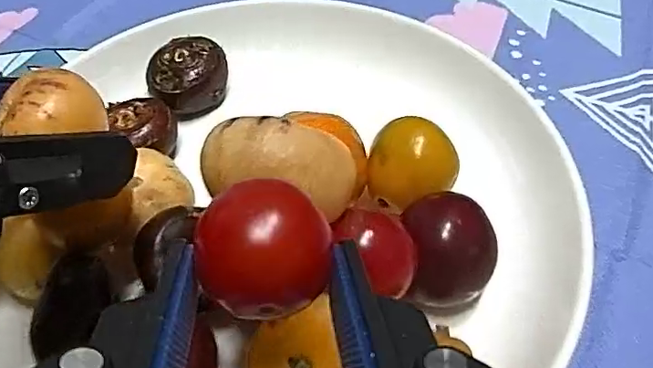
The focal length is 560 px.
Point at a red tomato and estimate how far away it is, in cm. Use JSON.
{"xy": [264, 248], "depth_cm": 10.8}
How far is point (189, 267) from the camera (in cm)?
11.2
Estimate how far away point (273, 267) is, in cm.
10.7
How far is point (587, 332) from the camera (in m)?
0.180
